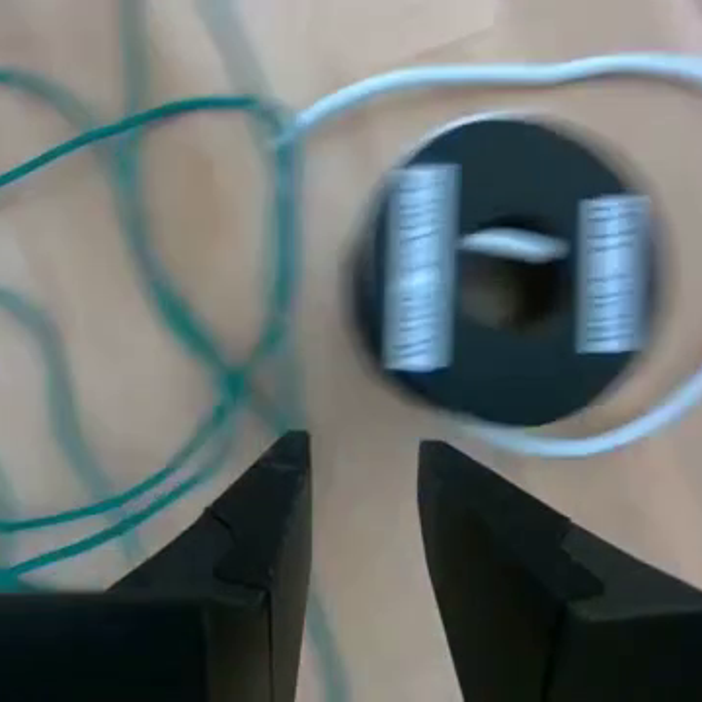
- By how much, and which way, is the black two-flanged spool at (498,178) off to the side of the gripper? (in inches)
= right 1.2
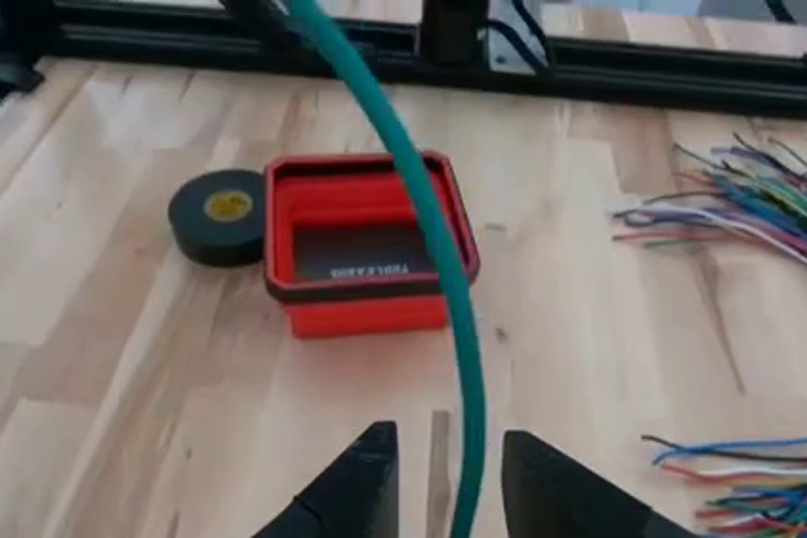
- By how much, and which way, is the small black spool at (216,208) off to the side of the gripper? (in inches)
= left 5.0
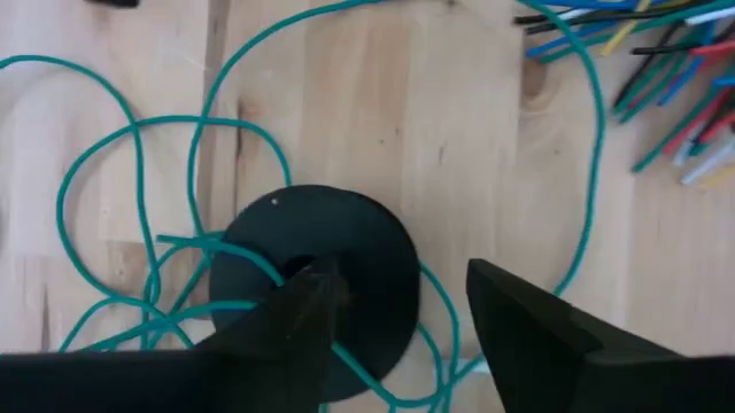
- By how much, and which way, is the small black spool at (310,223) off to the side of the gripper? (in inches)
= left 1.2
